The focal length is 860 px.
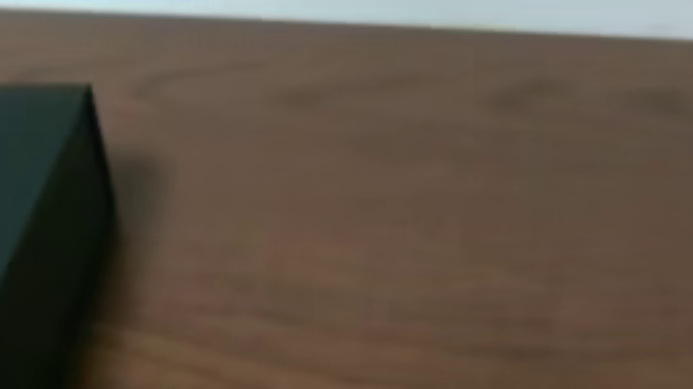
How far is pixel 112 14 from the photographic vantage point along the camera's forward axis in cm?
65.4

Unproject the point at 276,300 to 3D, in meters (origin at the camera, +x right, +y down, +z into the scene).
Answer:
(-0.035, 0.051, 0.413)

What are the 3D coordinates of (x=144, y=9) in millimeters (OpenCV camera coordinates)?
(-157, -143, 649)

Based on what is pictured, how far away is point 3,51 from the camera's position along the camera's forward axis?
0.61m

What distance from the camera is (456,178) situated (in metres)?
0.49

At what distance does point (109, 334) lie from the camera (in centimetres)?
39.5

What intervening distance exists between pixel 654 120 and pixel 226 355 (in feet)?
0.98

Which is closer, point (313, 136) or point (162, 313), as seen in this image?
point (162, 313)

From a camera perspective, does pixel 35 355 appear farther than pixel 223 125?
No

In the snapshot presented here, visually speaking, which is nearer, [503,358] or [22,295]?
[22,295]

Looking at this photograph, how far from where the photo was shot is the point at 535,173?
1.605 feet

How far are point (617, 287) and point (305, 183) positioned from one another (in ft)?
0.56

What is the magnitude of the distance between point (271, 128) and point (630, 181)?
8.16 inches

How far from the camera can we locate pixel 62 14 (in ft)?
2.15

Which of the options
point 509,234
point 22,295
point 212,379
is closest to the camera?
point 22,295

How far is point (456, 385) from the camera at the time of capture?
0.37 meters

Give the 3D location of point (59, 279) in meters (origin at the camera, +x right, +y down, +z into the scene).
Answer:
(-0.126, 0.037, 0.366)

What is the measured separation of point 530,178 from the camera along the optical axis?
1.592 feet

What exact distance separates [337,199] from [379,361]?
0.11 meters

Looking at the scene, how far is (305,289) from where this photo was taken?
1.371 feet

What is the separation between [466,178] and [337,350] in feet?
0.47

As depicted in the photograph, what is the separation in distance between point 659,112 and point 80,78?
0.37 meters

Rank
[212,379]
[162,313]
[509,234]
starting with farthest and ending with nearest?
[509,234]
[162,313]
[212,379]
